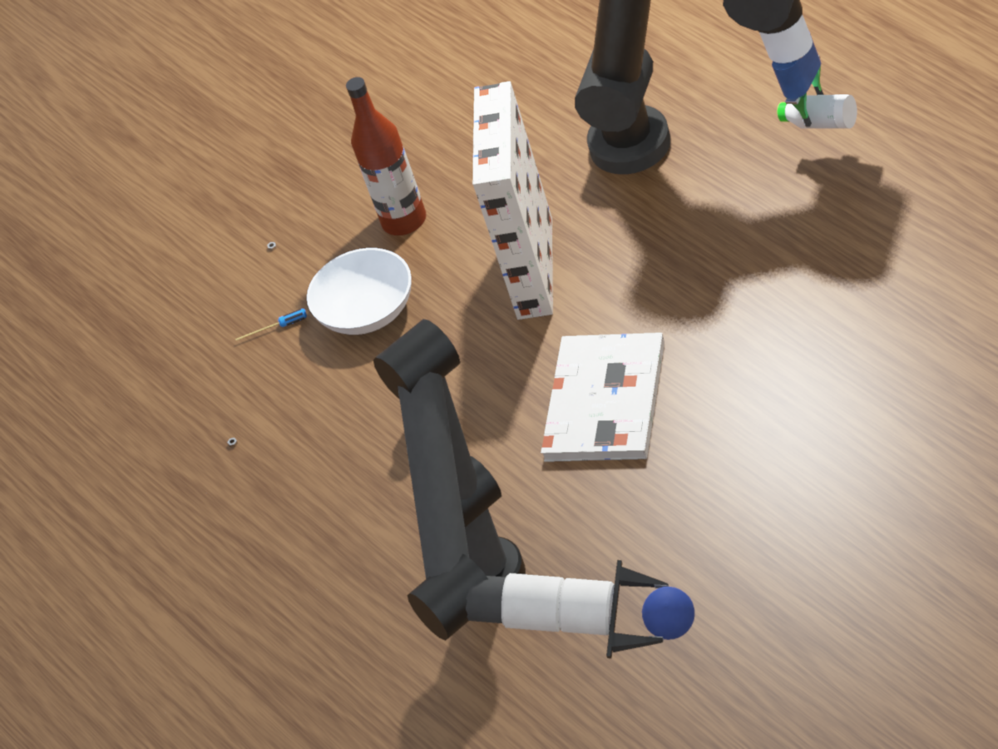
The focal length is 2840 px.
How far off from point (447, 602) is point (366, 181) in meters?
1.108

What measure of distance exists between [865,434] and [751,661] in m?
0.416

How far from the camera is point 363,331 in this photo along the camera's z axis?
14.421ft

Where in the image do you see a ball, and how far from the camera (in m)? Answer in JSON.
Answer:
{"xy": [668, 612], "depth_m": 3.536}

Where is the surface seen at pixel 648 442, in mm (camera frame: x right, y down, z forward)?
(218, 99, 4155)

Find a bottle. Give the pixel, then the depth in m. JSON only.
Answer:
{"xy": [384, 165], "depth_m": 4.453}

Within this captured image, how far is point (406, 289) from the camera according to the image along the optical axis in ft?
14.596

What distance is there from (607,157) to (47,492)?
1.027 m

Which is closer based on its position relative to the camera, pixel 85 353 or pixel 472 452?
pixel 472 452

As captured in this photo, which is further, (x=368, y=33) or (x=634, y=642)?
(x=368, y=33)

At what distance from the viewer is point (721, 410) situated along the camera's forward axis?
4172 mm

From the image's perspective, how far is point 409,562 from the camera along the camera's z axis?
4.116m

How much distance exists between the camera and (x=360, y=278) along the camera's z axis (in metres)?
4.504

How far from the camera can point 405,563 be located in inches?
162.07

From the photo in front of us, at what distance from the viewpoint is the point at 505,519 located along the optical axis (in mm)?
4129

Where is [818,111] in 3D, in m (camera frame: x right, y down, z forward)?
(0.492, -0.405, 4.368)

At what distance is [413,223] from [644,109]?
412mm

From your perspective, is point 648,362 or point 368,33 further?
point 368,33

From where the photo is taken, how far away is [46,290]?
15.334 feet
